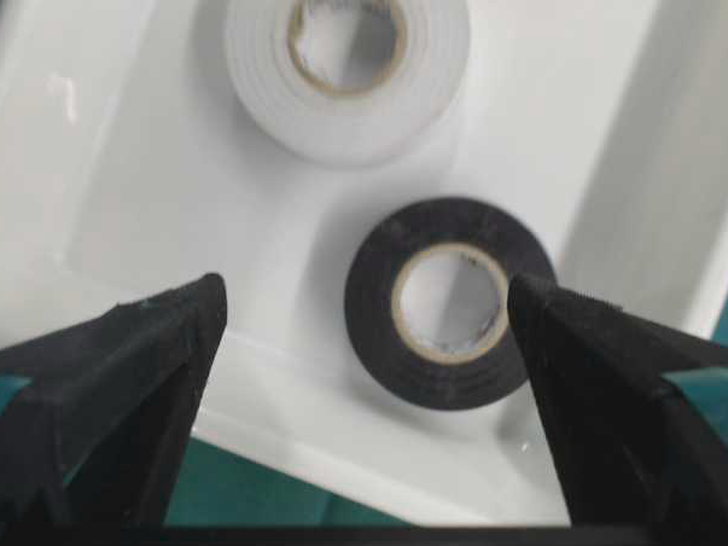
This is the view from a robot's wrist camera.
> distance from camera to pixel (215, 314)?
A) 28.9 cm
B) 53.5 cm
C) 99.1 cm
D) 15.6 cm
D
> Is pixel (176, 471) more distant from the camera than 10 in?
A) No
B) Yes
A
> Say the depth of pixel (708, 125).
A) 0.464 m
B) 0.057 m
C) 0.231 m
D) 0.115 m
C
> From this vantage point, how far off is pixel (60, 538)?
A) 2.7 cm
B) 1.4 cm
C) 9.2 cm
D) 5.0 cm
C
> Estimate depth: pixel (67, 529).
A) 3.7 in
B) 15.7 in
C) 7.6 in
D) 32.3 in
A
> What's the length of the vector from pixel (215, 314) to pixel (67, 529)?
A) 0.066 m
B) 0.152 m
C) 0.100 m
A
